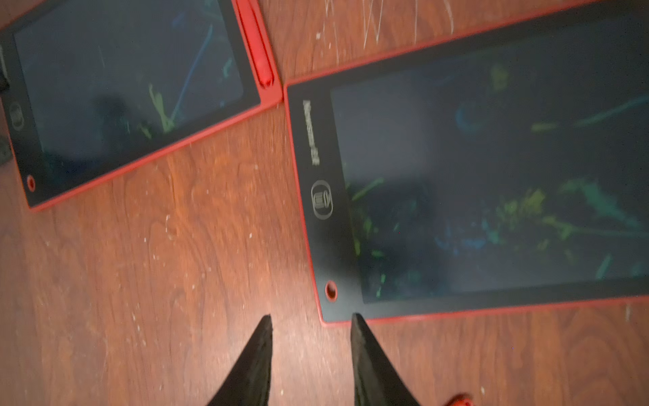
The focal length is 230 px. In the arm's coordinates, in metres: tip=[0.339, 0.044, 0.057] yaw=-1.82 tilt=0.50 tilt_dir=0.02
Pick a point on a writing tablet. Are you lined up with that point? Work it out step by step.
Writing tablet: pixel (472, 147)
Spot straight below the gripper: (327, 291)
Gap right in the image ~ 0.080 m
Gap up in the image ~ 0.079 m
Image right, in the arm's axes = (cos(yaw), sin(yaw)) = (cos(-1.82), sin(-1.82)) = (-0.247, -0.969)
Image up, in the arm's axes = (-sin(yaw), cos(yaw)) = (0.969, -0.247)
Move = gap right * image right + gap up * image up = 0.080 * (-0.247, -0.969) + 0.079 * (0.969, -0.247) = (0.057, -0.097) m
Target = tip + move = (0.339, 0.044) + (0.057, -0.097) = (0.396, -0.053) m
Length of the move = sqrt(0.057**2 + (-0.097)**2) = 0.113 m
Lined up (within 0.02 m)? 0.113 >= 0.02, so no
